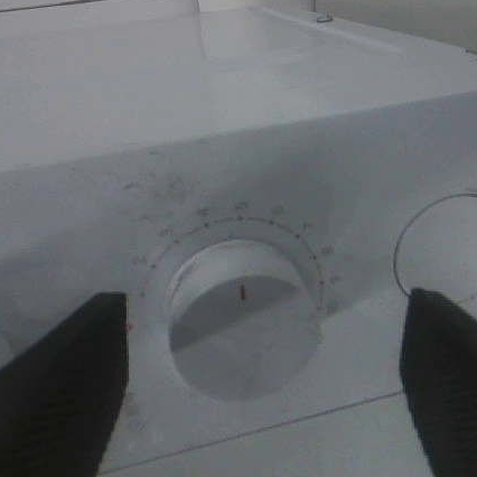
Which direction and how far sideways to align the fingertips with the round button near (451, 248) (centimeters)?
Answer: 5.4 centimeters right
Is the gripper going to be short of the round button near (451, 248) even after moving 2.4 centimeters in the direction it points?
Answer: Yes
